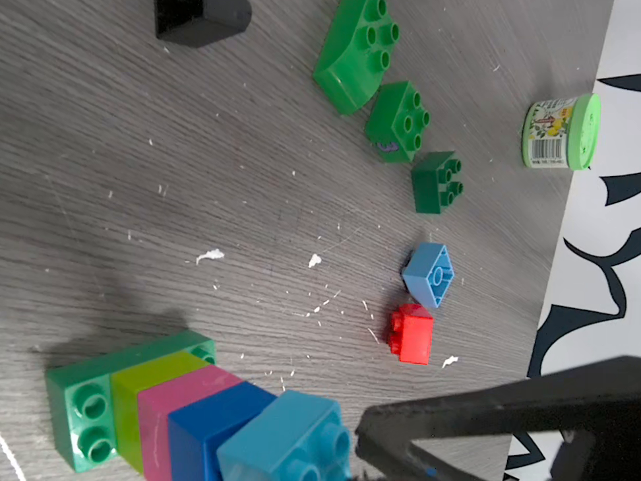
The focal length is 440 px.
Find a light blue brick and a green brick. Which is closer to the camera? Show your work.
Light blue brick: at (429, 272), depth ≈ 30.9 cm
Green brick: at (363, 35), depth ≈ 21.9 cm
Compare the depths: 21.9 < 30.9
Closer to the camera: green brick
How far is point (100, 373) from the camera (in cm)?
15.8
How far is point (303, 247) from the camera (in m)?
0.248
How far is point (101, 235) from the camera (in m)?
0.166
